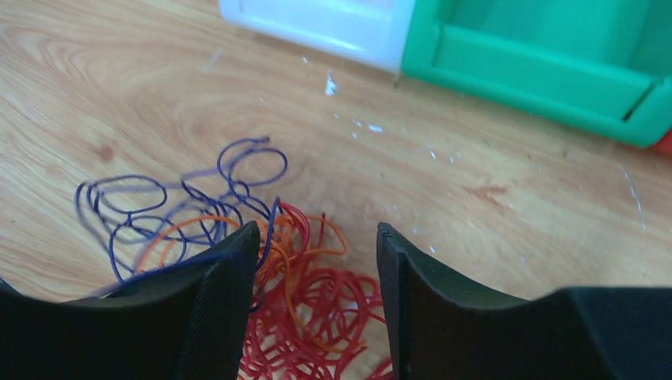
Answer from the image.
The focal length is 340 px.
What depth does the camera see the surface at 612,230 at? roughly 173 mm
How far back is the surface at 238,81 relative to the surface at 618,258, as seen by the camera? roughly 69 mm
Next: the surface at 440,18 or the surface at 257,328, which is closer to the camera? the surface at 440,18
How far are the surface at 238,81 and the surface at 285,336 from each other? roughly 170 mm
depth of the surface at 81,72 roughly 272 mm
